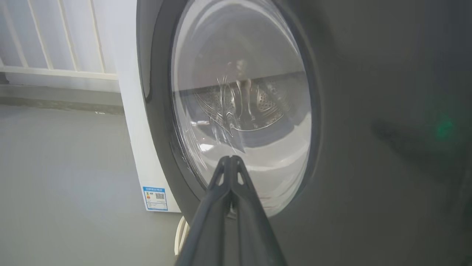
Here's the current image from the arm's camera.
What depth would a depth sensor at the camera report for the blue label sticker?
~56.0 centimetres
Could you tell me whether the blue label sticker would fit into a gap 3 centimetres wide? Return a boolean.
false
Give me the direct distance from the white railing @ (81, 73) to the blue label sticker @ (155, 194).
~114.6 centimetres
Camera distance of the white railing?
~117.4 centimetres
